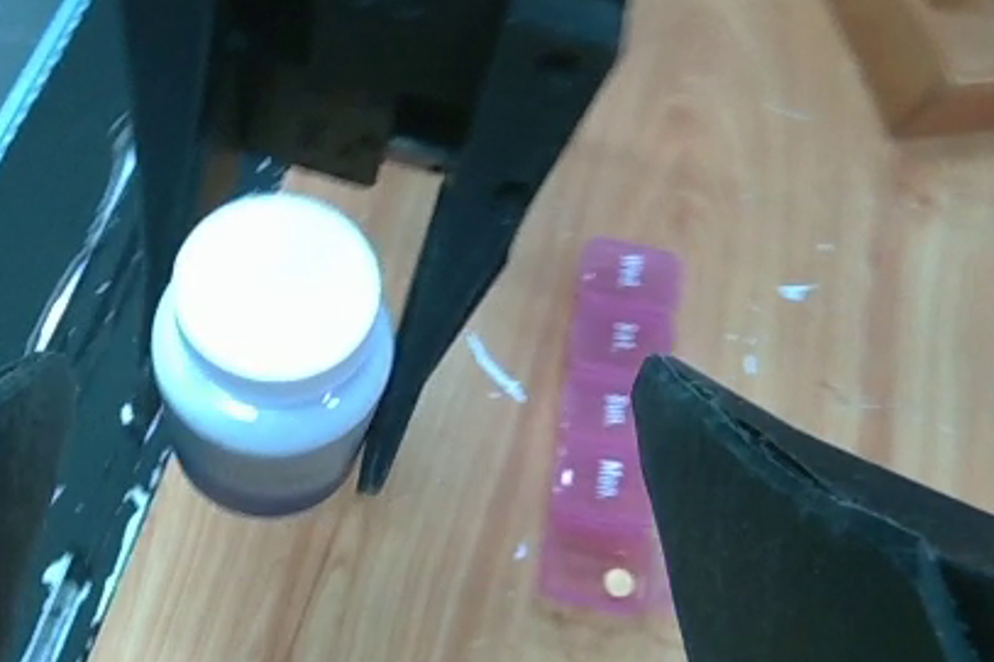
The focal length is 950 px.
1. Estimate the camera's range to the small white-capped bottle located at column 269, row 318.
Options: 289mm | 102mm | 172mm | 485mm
172mm
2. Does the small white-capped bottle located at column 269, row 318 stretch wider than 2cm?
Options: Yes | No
Yes
